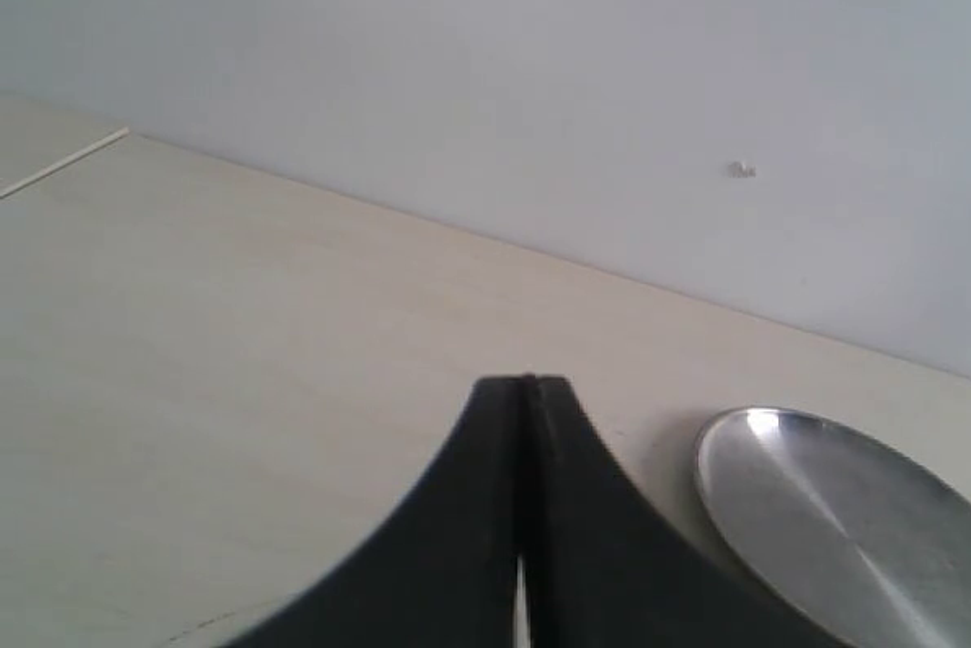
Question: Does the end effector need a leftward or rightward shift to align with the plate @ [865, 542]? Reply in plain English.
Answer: Confirmed: right.

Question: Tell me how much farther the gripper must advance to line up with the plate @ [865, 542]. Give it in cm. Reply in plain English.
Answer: 26.8 centimetres or so.

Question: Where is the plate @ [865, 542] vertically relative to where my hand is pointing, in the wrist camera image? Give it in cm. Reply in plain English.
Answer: Estimate: 26.3 centimetres down.

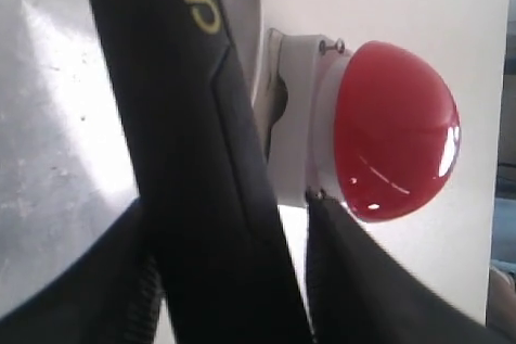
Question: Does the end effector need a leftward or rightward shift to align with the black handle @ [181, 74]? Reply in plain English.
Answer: Confirmed: left.

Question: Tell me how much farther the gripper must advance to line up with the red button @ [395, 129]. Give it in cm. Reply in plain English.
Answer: 11.3 centimetres or so.

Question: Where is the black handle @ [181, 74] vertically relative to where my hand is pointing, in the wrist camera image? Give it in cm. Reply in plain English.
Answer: Estimate: 4.3 centimetres up.

